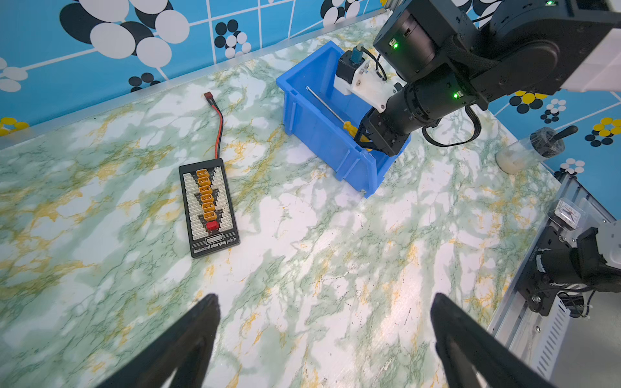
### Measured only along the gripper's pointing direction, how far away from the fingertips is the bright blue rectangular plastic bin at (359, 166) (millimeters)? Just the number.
277

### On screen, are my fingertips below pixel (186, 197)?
yes

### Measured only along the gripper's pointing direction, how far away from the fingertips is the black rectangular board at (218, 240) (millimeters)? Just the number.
197

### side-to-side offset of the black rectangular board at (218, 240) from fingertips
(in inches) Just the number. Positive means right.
-6.0

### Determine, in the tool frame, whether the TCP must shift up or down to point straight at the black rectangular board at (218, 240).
down

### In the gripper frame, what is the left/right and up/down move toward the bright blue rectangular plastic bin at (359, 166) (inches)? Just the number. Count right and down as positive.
[2.7, 2.1]

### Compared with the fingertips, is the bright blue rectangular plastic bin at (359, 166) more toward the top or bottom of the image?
top

